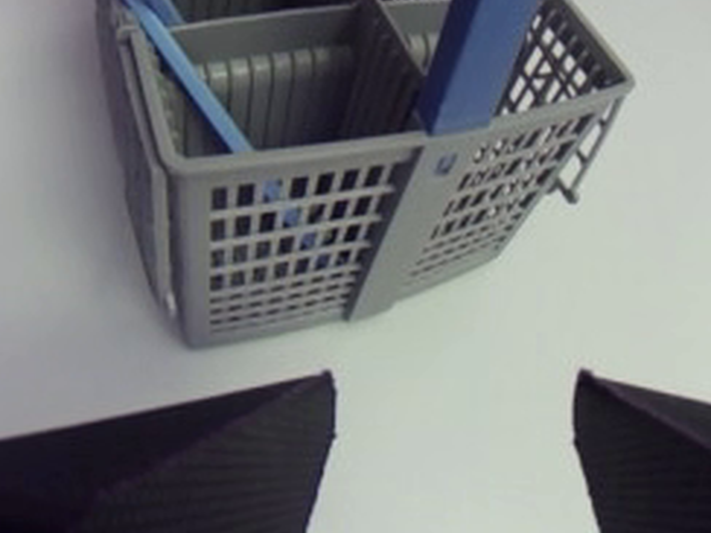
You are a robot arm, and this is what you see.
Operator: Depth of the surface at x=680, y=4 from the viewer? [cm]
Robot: 46.7 cm
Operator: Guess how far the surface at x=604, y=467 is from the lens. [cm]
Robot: 10.2 cm
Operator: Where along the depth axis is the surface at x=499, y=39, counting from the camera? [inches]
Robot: 5.6 in
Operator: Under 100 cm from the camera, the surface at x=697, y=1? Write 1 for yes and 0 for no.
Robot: 1
